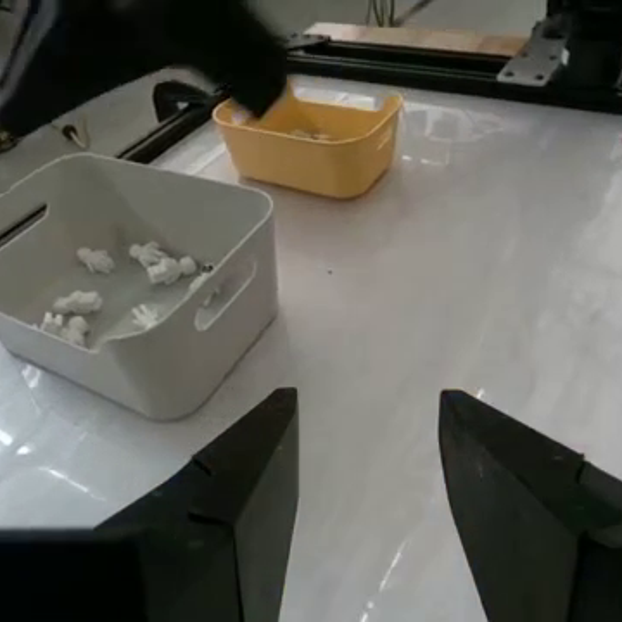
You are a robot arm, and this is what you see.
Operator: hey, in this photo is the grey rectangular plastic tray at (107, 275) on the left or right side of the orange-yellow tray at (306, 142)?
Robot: left
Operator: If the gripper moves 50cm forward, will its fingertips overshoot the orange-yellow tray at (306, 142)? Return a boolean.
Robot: true
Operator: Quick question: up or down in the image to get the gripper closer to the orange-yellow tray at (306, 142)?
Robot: up
